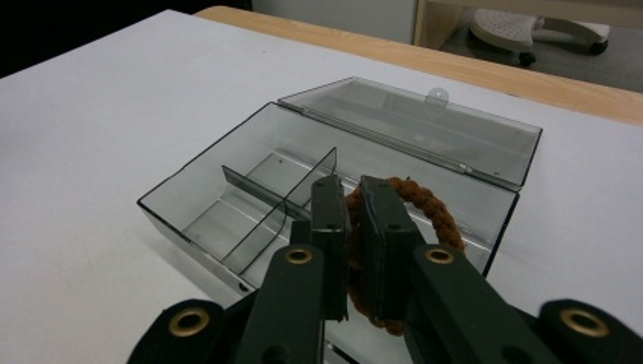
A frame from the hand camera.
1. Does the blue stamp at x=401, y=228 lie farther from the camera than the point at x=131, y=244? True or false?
I can't see the blue stamp here.
2. Locate the box with one point.
x=220, y=220
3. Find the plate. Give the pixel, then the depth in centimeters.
I can't see the plate here.
4. Locate the lid with one point.
x=410, y=129
5. Give me the range from the camera to the point at x=235, y=241. In centimeters, please.
In this image, the depth of the point at x=235, y=241 is roughly 22.0 cm.
